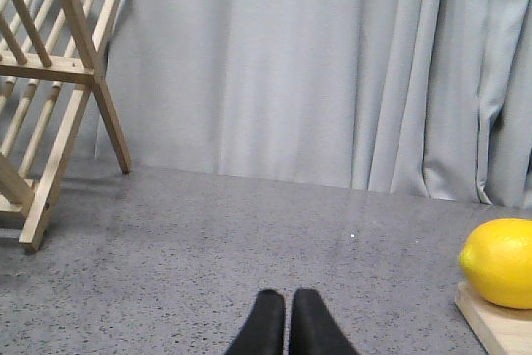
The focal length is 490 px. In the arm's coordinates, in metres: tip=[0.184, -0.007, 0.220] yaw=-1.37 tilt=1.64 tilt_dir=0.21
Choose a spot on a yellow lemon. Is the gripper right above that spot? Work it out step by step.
Yellow lemon: pixel (520, 262)
Going straight down, the gripper lands: below the picture
Gap right in the picture: about 0.166 m
Gap up in the picture: about 0.198 m
Picture right, in the arm's axes = (cos(yaw), sin(yaw)) = (cos(-1.37), sin(-1.37)) = (0.199, -0.980)
Picture up, in the arm's axes = (-sin(yaw), cos(yaw)) = (0.980, 0.199)
Move = gap right * picture right + gap up * picture up = 0.166 * (0.199, -0.980) + 0.198 * (0.980, 0.199) = (0.227, -0.123) m
Goal = tip + move = (0.184, -0.007) + (0.227, -0.123) = (0.411, -0.130) m
Distance to move = sqrt(0.227^2 + (-0.123)^2) = 0.258 m
Lined up (within 0.02 m)? 0.258 >= 0.02, so no
